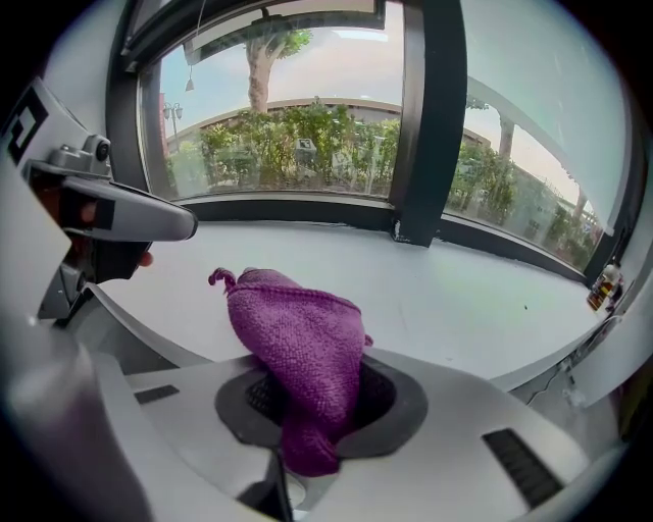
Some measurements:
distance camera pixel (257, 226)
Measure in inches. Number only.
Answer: 12.4
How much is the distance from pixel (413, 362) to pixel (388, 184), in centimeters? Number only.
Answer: 37.9
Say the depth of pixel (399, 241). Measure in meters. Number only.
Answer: 0.280
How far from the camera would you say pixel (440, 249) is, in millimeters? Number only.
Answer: 277
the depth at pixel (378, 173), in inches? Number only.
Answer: 13.0
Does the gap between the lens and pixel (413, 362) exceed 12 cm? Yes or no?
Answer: no
